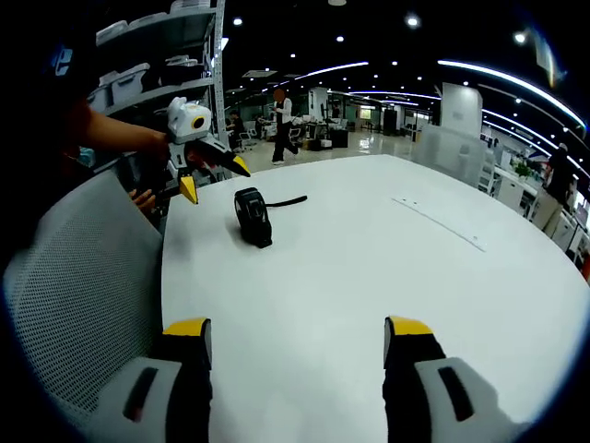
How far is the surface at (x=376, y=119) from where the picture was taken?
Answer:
Approx. 521.5 cm
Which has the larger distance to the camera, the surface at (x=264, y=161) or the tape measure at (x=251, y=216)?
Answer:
The surface at (x=264, y=161)
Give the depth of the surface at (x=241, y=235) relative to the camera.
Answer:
Approx. 36.9 cm
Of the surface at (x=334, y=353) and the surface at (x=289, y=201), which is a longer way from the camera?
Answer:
The surface at (x=289, y=201)
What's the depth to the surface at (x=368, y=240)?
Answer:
Approx. 34.7 cm
